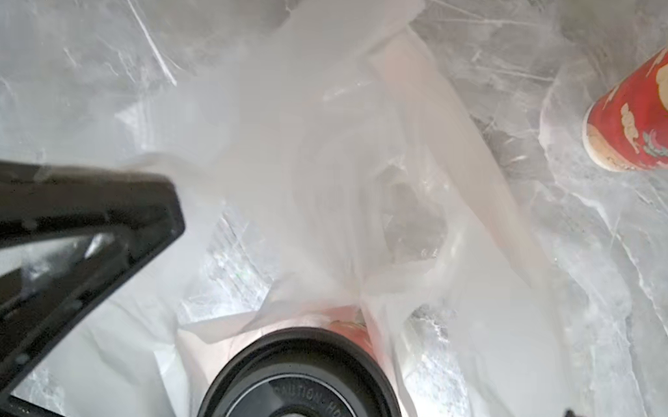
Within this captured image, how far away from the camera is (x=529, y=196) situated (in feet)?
1.103

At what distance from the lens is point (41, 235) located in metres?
0.106

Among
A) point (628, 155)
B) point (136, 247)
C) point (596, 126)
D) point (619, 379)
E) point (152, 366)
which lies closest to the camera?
point (136, 247)

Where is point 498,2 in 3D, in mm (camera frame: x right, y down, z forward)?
(135, -156, 341)

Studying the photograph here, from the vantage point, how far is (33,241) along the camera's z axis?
0.348ft

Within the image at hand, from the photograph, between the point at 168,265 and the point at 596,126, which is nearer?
the point at 596,126

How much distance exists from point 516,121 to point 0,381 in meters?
0.335

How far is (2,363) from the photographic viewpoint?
0.375 ft

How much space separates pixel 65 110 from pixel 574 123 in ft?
1.394

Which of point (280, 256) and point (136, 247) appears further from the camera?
point (280, 256)

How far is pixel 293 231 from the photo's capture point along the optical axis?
363 millimetres

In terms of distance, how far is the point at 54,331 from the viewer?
0.396 ft

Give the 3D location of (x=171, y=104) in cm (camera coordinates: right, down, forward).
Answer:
(-13.4, -8.2, 38.4)

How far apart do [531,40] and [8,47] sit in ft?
1.456

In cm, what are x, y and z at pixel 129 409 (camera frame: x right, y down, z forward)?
(-16.6, 15.5, 38.7)

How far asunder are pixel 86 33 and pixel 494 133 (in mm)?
353

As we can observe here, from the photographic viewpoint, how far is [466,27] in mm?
345

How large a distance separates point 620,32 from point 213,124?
13.36 inches

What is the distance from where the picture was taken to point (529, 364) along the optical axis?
1.091ft

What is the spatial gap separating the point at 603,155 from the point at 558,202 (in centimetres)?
4.8

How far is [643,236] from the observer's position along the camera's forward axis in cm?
32.1

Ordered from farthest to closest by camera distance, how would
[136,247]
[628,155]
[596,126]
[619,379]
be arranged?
[619,379] > [596,126] > [628,155] > [136,247]

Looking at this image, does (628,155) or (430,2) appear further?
(430,2)
